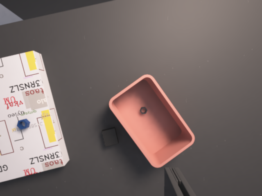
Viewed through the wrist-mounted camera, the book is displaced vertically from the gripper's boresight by 40 millimeters up.
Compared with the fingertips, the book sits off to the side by 200 millimeters left.
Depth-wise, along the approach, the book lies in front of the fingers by 173 millimeters.
